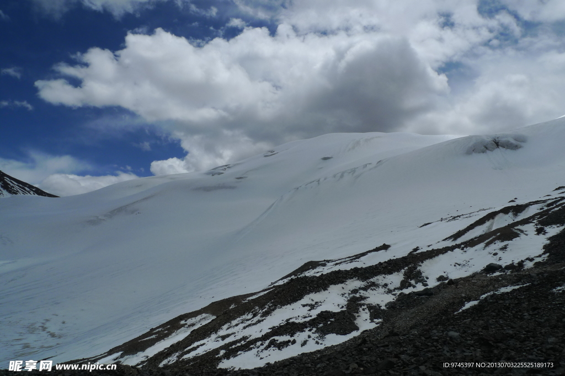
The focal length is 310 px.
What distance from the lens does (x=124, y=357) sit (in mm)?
14297

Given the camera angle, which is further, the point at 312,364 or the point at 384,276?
the point at 384,276

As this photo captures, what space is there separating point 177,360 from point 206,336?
1748mm

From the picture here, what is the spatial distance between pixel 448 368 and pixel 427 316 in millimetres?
3677

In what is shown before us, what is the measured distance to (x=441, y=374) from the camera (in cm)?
549

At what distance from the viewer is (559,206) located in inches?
667

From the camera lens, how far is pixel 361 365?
21.5ft

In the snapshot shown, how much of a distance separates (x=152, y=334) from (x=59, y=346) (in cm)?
1116

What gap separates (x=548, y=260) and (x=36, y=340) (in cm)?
3229

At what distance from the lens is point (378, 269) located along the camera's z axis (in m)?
14.9

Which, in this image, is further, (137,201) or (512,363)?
(137,201)

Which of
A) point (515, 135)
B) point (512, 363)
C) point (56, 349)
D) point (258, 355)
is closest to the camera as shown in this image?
point (512, 363)

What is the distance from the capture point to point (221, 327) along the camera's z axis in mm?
13477

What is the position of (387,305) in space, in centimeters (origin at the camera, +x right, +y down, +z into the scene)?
(404, 453, 1191)

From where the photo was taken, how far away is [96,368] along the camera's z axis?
6.92 m

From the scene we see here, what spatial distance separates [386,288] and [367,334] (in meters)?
4.29

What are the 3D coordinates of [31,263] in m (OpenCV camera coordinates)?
(-35.53, 10.73, 43.56)

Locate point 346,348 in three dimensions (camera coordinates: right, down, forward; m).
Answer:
(1.67, 4.17, 7.99)

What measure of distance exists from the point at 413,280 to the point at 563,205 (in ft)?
33.7

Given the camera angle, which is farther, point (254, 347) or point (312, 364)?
point (254, 347)

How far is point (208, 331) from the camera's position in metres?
13.7

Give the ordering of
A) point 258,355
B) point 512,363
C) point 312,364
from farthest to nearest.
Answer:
1. point 258,355
2. point 312,364
3. point 512,363

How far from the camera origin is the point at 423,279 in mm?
13664
